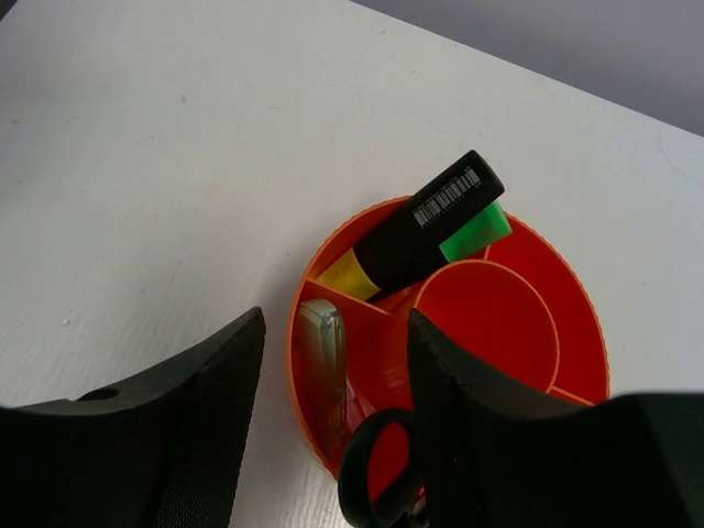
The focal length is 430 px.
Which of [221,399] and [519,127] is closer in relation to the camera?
[221,399]

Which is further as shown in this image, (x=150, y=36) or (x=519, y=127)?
(x=519, y=127)

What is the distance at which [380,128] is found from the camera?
1.103ft

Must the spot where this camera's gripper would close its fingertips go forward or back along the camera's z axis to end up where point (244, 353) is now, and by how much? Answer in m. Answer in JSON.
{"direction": "back", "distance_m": 0.024}

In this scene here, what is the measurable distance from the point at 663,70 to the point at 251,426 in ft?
1.593

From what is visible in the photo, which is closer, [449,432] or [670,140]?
[449,432]

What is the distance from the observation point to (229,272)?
0.273 m

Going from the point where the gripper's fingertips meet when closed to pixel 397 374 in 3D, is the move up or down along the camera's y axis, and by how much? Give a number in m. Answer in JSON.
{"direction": "down", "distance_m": 0.026}

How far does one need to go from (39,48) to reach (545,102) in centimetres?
40.2

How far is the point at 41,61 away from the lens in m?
0.295

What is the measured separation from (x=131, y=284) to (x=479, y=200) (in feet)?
0.674

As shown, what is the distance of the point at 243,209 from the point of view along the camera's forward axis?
29.0 cm

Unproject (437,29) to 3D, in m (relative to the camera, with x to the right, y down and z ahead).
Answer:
(0.084, -0.237, 0.420)

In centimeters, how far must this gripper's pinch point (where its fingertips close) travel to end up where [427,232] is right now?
7.0

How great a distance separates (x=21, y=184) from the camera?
26.4 centimetres

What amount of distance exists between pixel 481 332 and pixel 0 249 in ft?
0.897

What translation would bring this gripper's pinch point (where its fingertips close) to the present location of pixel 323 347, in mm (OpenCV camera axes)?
(-6, 16, 35)

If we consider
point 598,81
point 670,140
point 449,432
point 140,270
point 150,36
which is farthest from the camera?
point 598,81

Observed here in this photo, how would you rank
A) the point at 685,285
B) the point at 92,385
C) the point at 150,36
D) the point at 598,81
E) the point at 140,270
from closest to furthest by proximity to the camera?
1. the point at 92,385
2. the point at 140,270
3. the point at 150,36
4. the point at 685,285
5. the point at 598,81

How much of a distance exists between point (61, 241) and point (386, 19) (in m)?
0.316

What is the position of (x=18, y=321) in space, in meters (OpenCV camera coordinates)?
(-0.188, 0.029, 0.239)

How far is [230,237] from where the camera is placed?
0.281 meters

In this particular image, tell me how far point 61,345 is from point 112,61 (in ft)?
0.671

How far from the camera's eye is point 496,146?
35.5 cm

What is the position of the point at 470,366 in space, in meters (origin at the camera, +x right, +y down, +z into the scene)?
(0.026, 0.021, 0.096)

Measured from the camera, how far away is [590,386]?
200mm

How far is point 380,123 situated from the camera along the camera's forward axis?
0.338m
